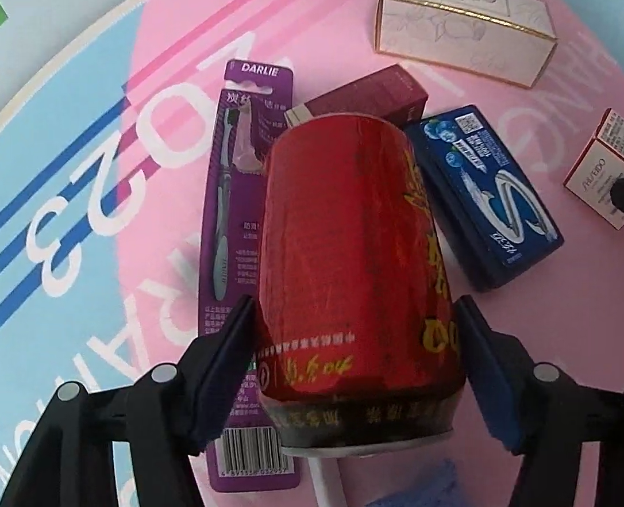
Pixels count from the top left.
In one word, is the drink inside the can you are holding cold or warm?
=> Unknown
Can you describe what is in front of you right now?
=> Your black gripper is around a red can with yellow markings. Beneath and around it are a packaged toothbrush and several small boxes, including a dark blue one and a white one with gold edges. They lie on a pink and light blue surface printed with white letters and numbers.
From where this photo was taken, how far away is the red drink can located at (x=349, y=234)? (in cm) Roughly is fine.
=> Approximately 9 cm
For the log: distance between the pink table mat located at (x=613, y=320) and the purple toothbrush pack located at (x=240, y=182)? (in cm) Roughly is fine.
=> Approximately 21 cm
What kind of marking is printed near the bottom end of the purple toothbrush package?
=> It has a barcode of dark vertical lines on a light background.
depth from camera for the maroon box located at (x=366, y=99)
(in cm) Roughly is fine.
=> Approximately 15 cm
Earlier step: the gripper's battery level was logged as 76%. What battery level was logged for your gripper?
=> It was 76%.
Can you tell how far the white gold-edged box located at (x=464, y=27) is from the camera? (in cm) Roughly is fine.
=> Approximately 16 cm
